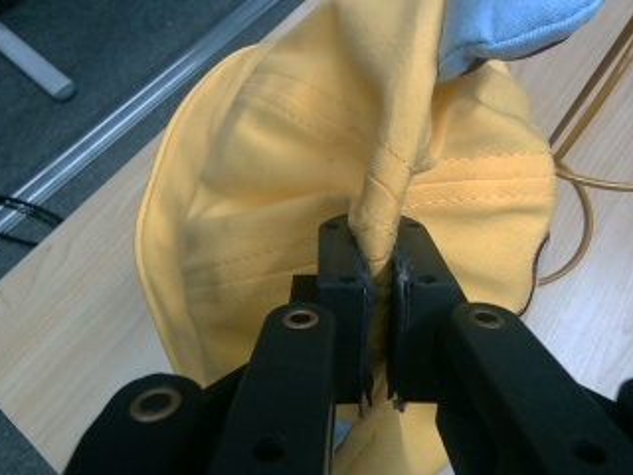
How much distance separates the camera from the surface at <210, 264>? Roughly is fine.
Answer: I'd say 15 centimeters.
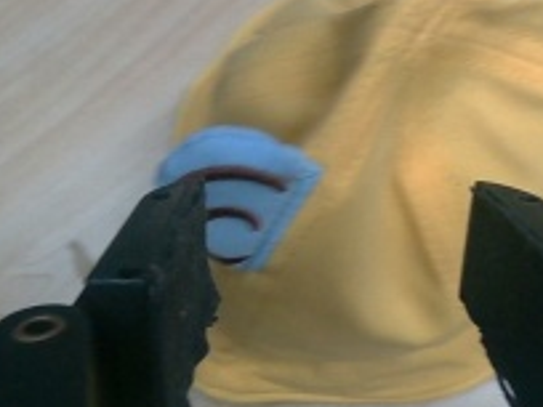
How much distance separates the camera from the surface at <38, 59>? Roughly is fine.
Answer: I'd say 30 centimeters.
